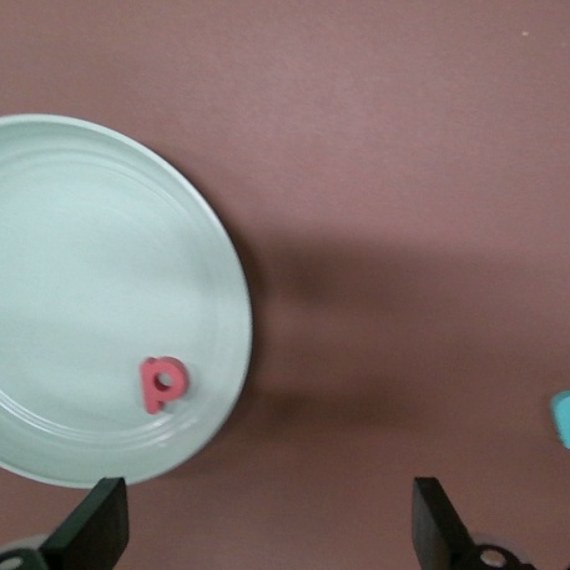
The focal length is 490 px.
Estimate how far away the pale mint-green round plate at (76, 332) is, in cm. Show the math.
Actual span ~ 19.6 cm
Opposite edges: (76, 120), (76, 487)
Apparent span = 487 - 120 = 367 px
Depth = focal length * actual span / apparent span = 490 * 19.6 / 367 = 26.2 cm
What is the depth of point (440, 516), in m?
0.123
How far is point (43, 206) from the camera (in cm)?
25.6
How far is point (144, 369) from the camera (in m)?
0.270
